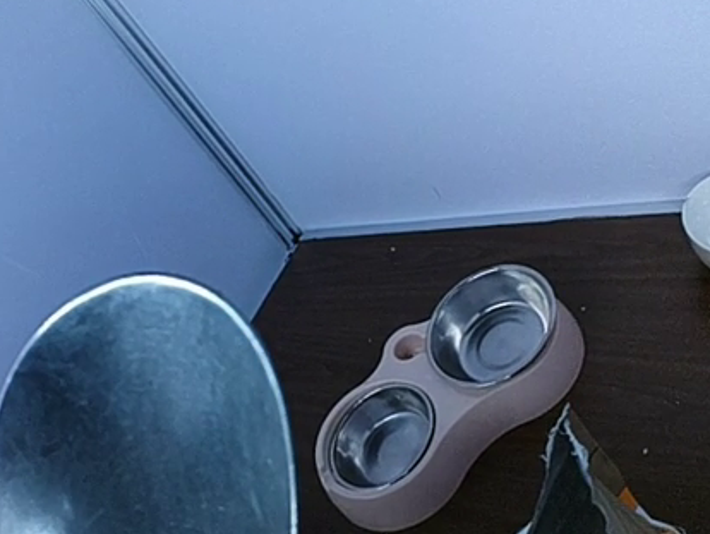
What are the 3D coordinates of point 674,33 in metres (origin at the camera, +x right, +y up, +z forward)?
(0.317, 0.221, 0.480)

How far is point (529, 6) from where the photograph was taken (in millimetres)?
533

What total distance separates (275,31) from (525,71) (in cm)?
31.3

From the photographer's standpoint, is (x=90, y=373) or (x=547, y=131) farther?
(x=547, y=131)

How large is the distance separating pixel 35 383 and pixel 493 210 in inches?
27.75

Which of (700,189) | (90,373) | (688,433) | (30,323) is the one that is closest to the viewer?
(90,373)

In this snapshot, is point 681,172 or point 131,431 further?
point 681,172

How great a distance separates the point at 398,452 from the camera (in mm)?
569

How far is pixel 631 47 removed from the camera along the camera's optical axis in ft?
1.684

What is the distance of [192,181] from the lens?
0.871 meters

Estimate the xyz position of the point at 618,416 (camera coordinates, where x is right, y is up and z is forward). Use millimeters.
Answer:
(242, -134, 484)

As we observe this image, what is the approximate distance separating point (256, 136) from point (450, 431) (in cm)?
54.6

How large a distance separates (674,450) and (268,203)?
2.378 ft

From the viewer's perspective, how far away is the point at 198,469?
120 millimetres

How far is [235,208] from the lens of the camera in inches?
36.76

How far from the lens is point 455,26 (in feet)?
1.928

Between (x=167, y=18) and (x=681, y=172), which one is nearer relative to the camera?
(x=681, y=172)

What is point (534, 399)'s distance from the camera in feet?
1.714

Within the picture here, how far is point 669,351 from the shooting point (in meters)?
0.498

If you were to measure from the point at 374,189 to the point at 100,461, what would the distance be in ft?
2.410

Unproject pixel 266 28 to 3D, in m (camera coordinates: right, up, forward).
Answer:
(-0.107, 0.303, 0.691)

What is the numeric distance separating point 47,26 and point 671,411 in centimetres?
86.3

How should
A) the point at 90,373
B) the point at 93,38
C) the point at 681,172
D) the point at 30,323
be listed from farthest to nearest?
the point at 93,38 → the point at 30,323 → the point at 681,172 → the point at 90,373
